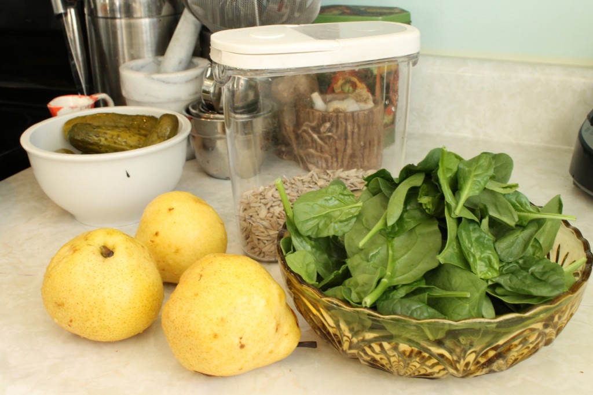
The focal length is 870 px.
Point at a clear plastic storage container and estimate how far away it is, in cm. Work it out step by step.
Position in the image: (310, 112)
Endpoints: (233, 199), (387, 23)
Size in the image = √((387 − 233)² + (199 − 23)²) = 234 px
Actual size ≈ 20.3 cm
Depth = focal length × actual size ÷ size in the image = 870 × 20.3 ÷ 234 = 75.5 cm
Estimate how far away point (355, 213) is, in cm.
63.2
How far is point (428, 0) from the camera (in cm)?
100.2
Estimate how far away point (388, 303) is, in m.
0.581
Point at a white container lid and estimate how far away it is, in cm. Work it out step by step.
Position in the image: (313, 44)
Endpoints: (212, 49), (418, 39)
Size in the image = √((418 − 212)² + (49 − 39)²) = 206 px
Actual size ≈ 16.4 cm
Depth = focal length × actual size ÷ size in the image = 870 × 16.4 ÷ 206 = 69.3 cm
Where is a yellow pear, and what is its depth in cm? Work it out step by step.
Position in the image: (229, 317)
Endpoints: (164, 307), (299, 328)
Size in the image = √((299 − 164)² + (328 − 307)²) = 137 px
Actual size ≈ 9.4 cm
Depth = focal length × actual size ÷ size in the image = 870 × 9.4 ÷ 137 = 59.7 cm
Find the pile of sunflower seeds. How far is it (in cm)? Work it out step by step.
Position in the image: (272, 211)
Endpoints: (241, 236), (369, 170)
Size in the image = √((369 − 241)² + (236 − 170)²) = 144 px
Actual size ≈ 12.6 cm
Depth = focal length × actual size ÷ size in the image = 870 × 12.6 ÷ 144 = 76.1 cm
